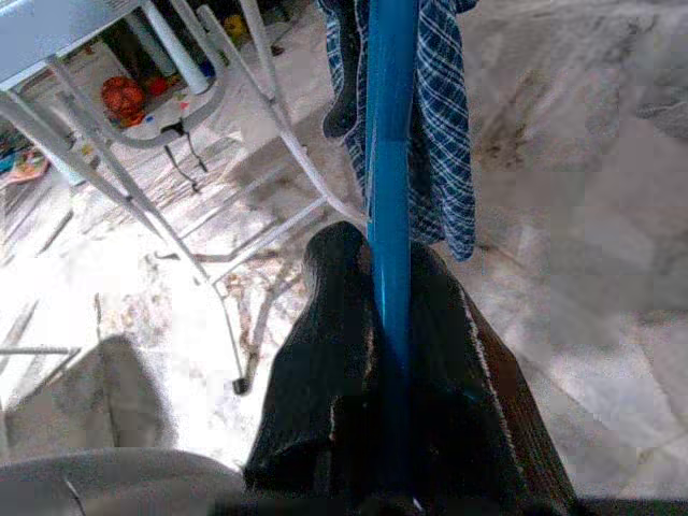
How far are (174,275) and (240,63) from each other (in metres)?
0.61

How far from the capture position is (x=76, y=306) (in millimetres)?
1280

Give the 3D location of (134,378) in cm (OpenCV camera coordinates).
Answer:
(-49.5, 29.8, 103.2)

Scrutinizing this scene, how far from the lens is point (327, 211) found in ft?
3.75

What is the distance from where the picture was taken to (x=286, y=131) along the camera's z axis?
953 millimetres

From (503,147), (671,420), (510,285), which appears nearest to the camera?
(671,420)

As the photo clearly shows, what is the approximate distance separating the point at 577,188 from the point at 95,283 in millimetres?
1332

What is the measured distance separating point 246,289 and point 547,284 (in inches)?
26.61

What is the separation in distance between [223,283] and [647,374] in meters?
0.91

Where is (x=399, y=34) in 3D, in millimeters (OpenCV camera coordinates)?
(10, -38, 75)

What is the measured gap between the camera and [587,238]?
0.86 meters

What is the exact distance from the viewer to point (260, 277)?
108.3 centimetres

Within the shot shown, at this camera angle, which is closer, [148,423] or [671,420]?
[671,420]

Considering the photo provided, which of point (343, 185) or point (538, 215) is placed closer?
point (538, 215)

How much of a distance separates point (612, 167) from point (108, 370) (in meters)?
1.27

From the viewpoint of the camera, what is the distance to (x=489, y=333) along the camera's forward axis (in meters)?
0.07

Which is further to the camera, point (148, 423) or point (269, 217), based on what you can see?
point (269, 217)

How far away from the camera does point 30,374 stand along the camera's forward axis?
1.17 meters

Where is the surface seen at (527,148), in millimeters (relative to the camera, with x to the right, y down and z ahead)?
(442, -250, 1045)

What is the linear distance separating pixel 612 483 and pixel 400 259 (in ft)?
2.46

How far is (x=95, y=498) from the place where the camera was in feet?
0.83

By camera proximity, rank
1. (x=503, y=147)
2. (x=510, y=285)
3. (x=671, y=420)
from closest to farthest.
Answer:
(x=671, y=420) → (x=510, y=285) → (x=503, y=147)

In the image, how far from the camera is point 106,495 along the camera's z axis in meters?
0.26
